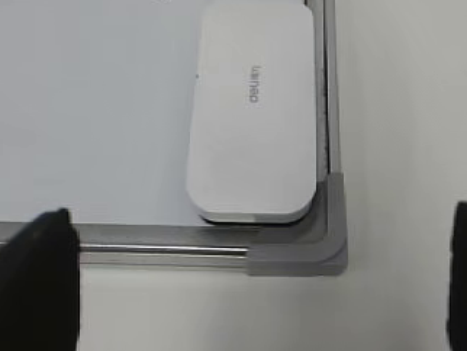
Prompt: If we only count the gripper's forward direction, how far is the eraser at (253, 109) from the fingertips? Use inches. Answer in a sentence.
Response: Only counting the approach direction, the eraser at (253, 109) is forward of the fingertip plane by 8.7 in.

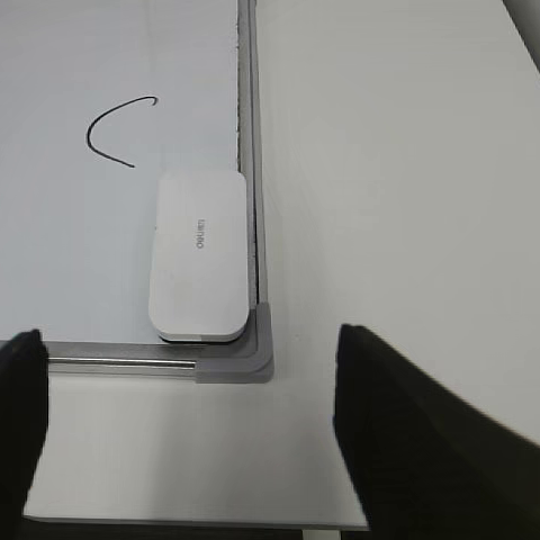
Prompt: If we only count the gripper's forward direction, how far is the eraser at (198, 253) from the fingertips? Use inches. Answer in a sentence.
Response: Only counting the approach direction, the eraser at (198, 253) is forward of the fingertip plane by 8.7 in.

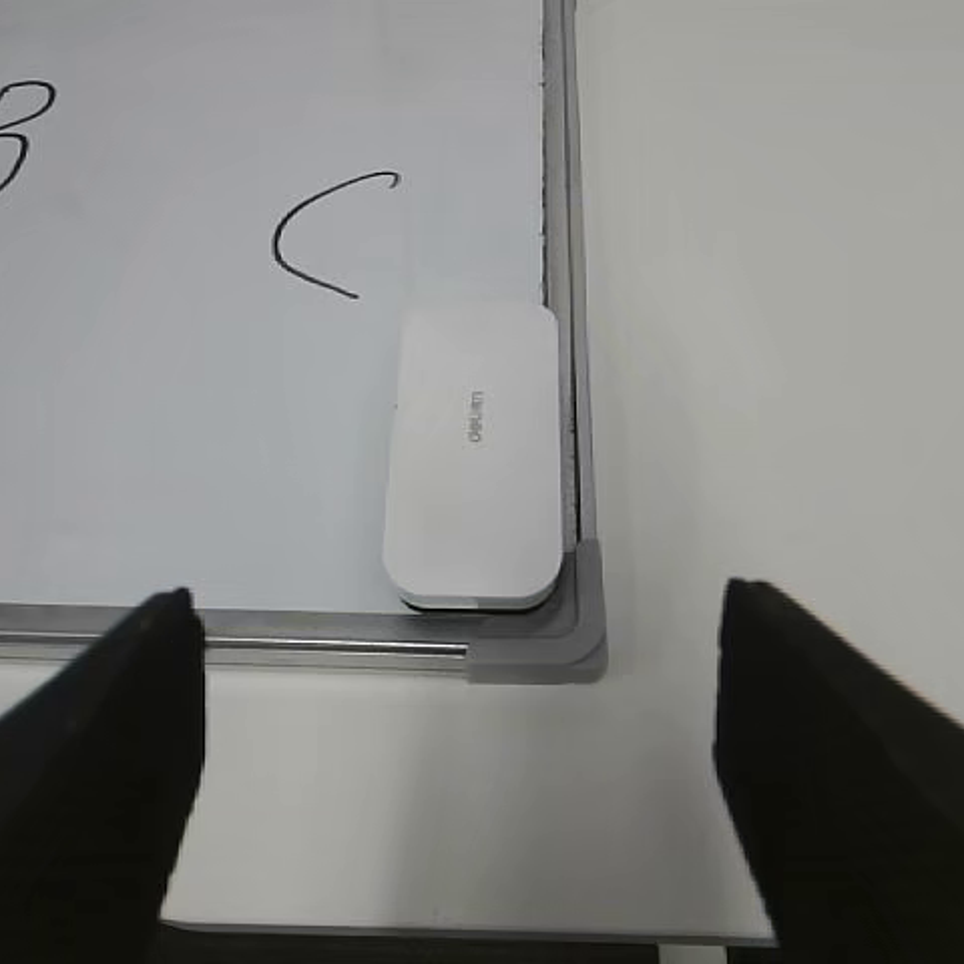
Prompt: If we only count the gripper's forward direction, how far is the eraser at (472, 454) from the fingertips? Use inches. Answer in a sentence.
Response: Only counting the approach direction, the eraser at (472, 454) is forward of the fingertip plane by 8.6 in.

